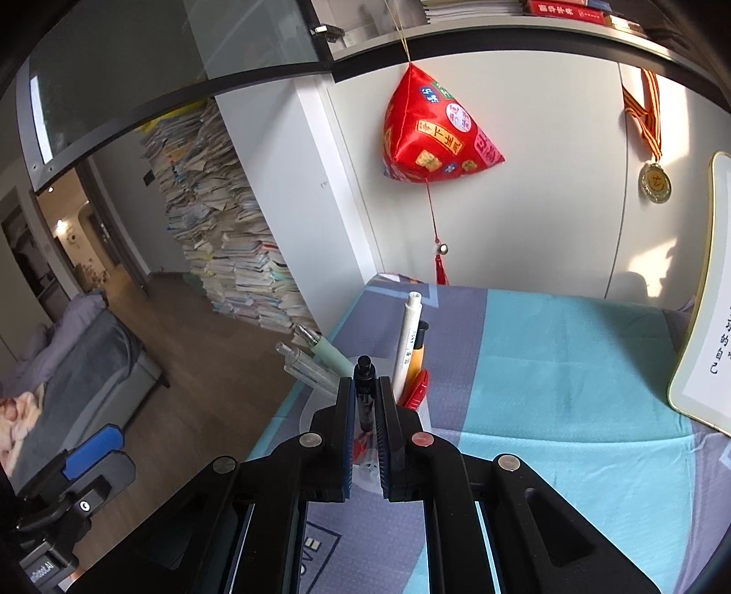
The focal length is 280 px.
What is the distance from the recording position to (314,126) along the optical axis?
428mm

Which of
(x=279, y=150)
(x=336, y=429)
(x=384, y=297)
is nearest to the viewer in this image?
(x=336, y=429)

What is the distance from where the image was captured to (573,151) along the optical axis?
29.4cm

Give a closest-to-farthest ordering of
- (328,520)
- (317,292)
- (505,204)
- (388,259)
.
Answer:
(328,520) → (505,204) → (388,259) → (317,292)

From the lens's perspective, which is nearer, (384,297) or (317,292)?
(384,297)

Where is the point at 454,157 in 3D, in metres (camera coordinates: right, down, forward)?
(0.124, -0.210, 0.327)

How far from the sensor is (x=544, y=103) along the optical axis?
26.8 centimetres

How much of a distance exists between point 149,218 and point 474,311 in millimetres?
2822

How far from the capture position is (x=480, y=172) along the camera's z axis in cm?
40.6

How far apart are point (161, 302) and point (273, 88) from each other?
7.645ft

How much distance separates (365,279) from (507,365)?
1.454 ft

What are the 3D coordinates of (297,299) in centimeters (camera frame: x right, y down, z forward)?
(-23.0, -4.6, 97.7)

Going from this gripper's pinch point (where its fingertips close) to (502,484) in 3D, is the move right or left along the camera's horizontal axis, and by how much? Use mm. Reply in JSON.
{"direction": "right", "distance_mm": 35}

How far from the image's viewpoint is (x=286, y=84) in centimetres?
36.6

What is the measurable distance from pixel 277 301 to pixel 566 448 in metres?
1.044

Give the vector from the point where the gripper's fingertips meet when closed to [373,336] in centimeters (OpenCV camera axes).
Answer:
(1.0, -0.9, 19.1)

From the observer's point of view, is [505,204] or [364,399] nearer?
[364,399]

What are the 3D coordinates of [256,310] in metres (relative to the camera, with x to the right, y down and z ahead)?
(-0.488, -0.011, 1.229)

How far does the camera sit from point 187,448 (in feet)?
2.805

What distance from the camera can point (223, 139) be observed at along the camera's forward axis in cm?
60.1

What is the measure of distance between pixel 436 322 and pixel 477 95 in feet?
1.181

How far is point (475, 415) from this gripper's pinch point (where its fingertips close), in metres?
0.138

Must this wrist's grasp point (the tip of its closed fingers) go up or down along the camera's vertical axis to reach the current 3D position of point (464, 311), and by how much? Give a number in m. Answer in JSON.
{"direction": "up", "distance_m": 0.038}

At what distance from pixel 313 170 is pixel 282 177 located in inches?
3.48

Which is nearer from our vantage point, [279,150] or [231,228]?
[279,150]

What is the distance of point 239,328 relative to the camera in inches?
53.40

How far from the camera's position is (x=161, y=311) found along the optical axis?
6.188 ft
